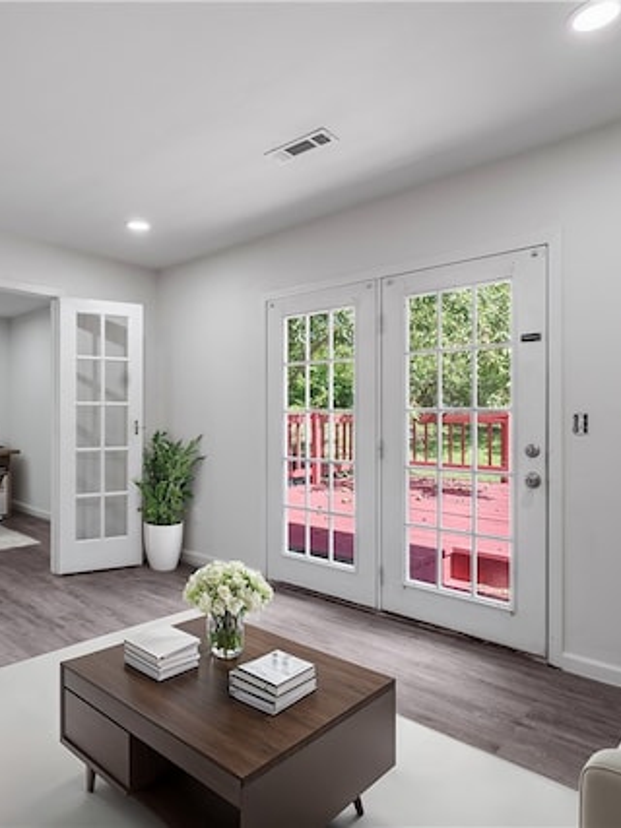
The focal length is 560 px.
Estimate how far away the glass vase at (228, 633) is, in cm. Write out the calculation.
Edges: (226, 611), (226, 661)
Actual span ≈ 16.4 cm
Span in the image = 661 - 611 = 50 px
Depth = focal length · actual span / span in the image = 560 · 16.4 / 50 = 183.7 cm
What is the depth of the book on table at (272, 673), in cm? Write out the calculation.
Edges: (229, 674), (315, 670)
Actual span ≈ 25.0 cm
Span in the image = √((315 - 229)² + (674 - 670)²) = 86 px
Depth = focal length · actual span / span in the image = 560 · 25.0 / 86 = 162.8 cm
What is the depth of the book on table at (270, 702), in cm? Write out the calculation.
Edges: (228, 689), (315, 690)
Actual span ≈ 24.8 cm
Span in the image = √((315 - 228)² + (690 - 689)²) = 87 px
Depth = focal length · actual span / span in the image = 560 · 24.8 / 87 = 159.6 cm
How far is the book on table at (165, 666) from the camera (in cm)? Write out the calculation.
Edges: (124, 663), (198, 664)
Actual span ≈ 23.6 cm
Span in the image = √((198 - 124)² + (664 - 663)²) = 74 px
Depth = focal length · actual span / span in the image = 560 · 23.6 / 74 = 178.6 cm
